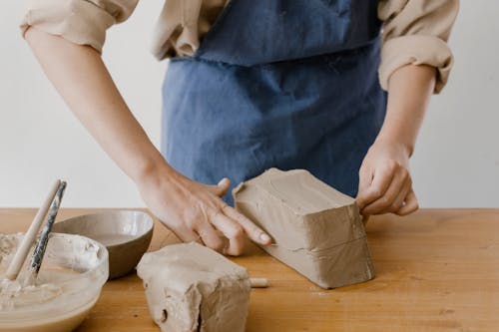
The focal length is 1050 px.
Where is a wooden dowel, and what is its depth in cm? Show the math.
Location: (31, 234)
Edges: (8, 278), (58, 179)
Size in pixels = √((58 − 8)² + (278 − 179)²) = 111 px
Actual size ≈ 14.1 cm
Distance from the camera = focal length × actual size ÷ size in pixels = 1050 × 14.1 ÷ 111 = 133.4 cm
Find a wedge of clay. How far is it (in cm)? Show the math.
Location: (308, 226)
Edges: (249, 179), (371, 278)
Size in pixels = √((371 − 249)² + (278 − 179)²) = 157 px
Actual size ≈ 21.9 cm
Distance from the camera = focal length × actual size ÷ size in pixels = 1050 × 21.9 ÷ 157 = 146.5 cm
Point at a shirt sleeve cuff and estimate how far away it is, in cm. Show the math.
Location: (416, 57)
Edges: (381, 57), (453, 58)
Size in pixels = √((453 − 381)² + (58 − 57)²) = 72 px
Actual size ≈ 12.2 cm
Distance from the camera = focal length × actual size ÷ size in pixels = 1050 × 12.2 ÷ 72 = 177.9 cm
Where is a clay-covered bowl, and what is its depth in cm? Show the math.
Location: (115, 235)
Edges: (56, 222), (148, 246)
Size in pixels = √((148 − 56)² + (246 − 222)²) = 95 px
Actual size ≈ 13.8 cm
Distance from the camera = focal length × actual size ÷ size in pixels = 1050 × 13.8 ÷ 95 = 152.5 cm
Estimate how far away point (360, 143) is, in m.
1.892
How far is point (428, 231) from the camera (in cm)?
163.5
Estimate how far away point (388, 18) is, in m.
1.858
